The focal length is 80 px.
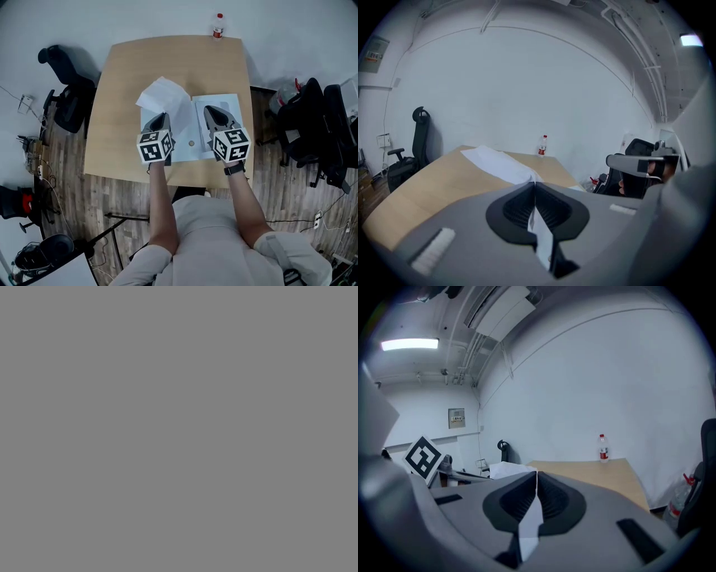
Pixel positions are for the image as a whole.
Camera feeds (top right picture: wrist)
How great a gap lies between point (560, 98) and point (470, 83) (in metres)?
0.873

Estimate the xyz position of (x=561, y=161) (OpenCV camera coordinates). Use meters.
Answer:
(0.315, 0.241, 0.977)

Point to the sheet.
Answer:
[498,164]

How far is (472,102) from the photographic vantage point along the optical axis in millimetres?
619

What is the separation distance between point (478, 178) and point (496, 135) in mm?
447

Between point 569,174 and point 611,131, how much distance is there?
1.109m

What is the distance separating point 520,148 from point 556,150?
15.91 inches

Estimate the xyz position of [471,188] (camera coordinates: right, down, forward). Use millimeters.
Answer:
(-304, 222, 311)

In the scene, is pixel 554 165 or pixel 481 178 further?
pixel 554 165

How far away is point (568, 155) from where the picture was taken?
3.184 ft

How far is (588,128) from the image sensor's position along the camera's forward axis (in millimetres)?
938

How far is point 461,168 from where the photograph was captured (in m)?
0.415

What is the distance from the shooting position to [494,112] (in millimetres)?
694

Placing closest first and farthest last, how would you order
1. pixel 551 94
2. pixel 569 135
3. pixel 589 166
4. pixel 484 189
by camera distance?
pixel 484 189
pixel 551 94
pixel 569 135
pixel 589 166

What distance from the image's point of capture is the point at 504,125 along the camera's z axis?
0.743 meters

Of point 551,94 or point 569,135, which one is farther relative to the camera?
point 569,135

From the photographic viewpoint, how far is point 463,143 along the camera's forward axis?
2.283 ft

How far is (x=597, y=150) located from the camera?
1.071 metres
